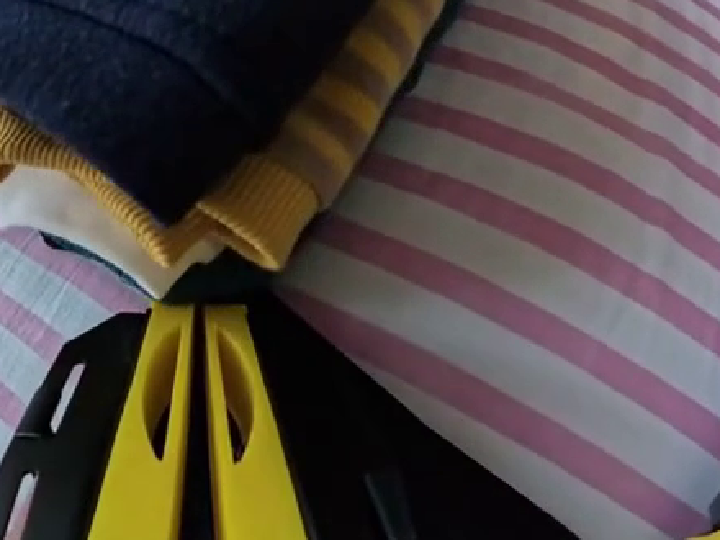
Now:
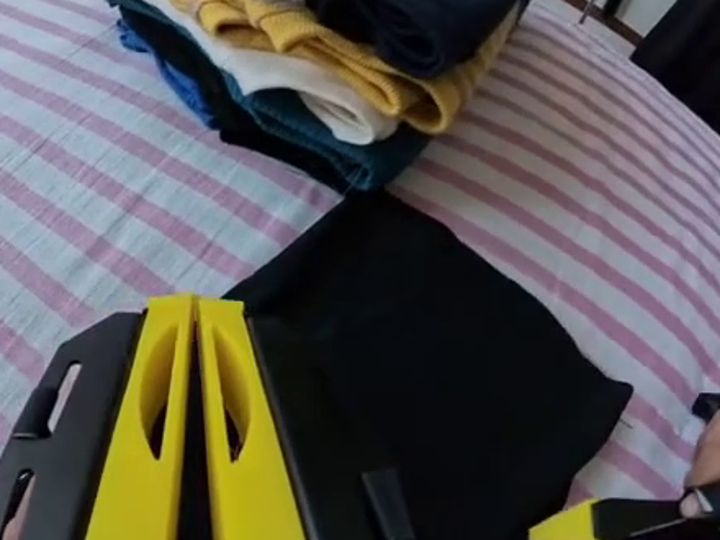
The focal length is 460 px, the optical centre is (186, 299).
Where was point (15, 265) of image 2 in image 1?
out of view
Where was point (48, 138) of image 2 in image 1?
out of view
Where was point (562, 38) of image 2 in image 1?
out of view
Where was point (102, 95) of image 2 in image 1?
out of view
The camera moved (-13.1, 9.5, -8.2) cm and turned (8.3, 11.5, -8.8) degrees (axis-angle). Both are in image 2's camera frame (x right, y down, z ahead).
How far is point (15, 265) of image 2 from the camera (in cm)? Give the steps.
Match in image 1: out of view, so can't triangulate
Depth ~ 25.1 cm
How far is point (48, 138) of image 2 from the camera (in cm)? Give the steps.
Match in image 1: out of view, so can't triangulate
Depth ~ 29.5 cm
